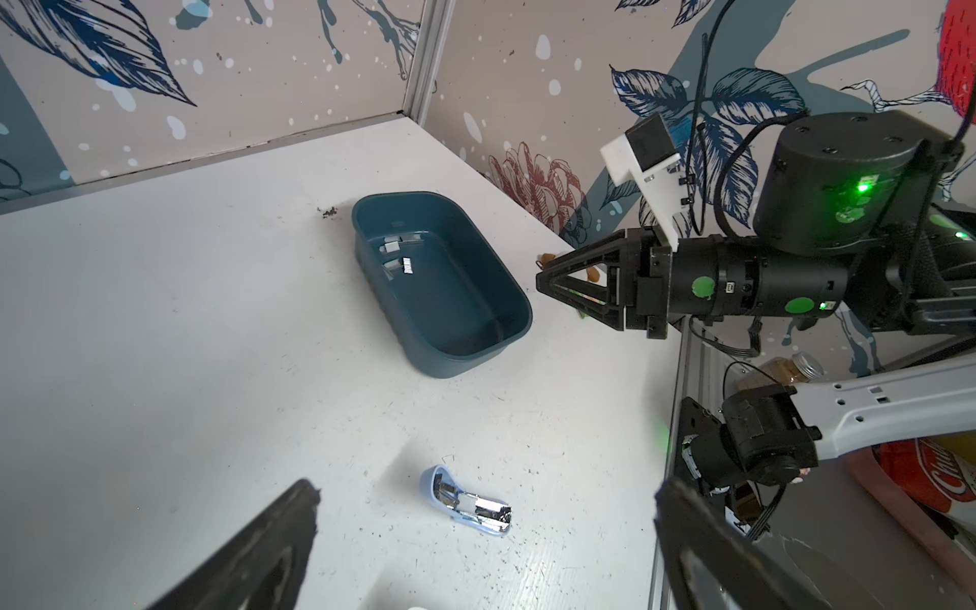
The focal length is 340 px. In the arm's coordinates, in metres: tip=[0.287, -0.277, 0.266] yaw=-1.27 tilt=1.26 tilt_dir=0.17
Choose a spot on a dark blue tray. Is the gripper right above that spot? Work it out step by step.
Dark blue tray: at (455, 308)
Spot straight below the gripper: (360, 598)
Gap right in the picture ≈ 0.056 m
Gap up in the picture ≈ 0.289 m
Picture right, in the arm's axes = (cos(yaw), sin(yaw)) = (cos(-1.27), sin(-1.27)) = (0.296, -0.955)
Picture up, in the arm's axes = (-sin(yaw), cos(yaw)) = (0.955, 0.296)
Move = gap right · picture right + gap up · picture up = 0.056 · (0.296, -0.955) + 0.289 · (0.955, 0.296) = (0.293, 0.032) m
Goal = tip + move = (0.287, -0.277) + (0.293, 0.032) = (0.580, -0.245) m
Distance to move = √(0.293² + 0.032²) = 0.295 m
Lined up (within 0.02 m)? 0.295 ≥ 0.02, so no
